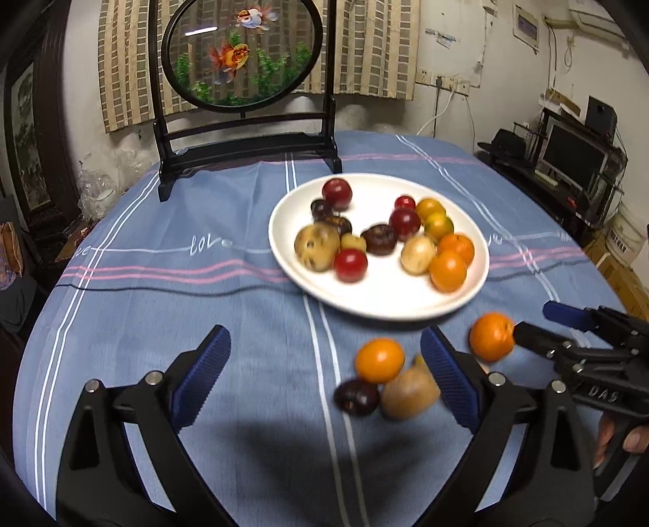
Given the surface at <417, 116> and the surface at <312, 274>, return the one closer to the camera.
the surface at <312, 274>
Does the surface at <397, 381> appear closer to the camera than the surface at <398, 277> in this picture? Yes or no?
yes
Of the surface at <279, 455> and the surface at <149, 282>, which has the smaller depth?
the surface at <279, 455>
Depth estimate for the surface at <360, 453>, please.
0.130 m
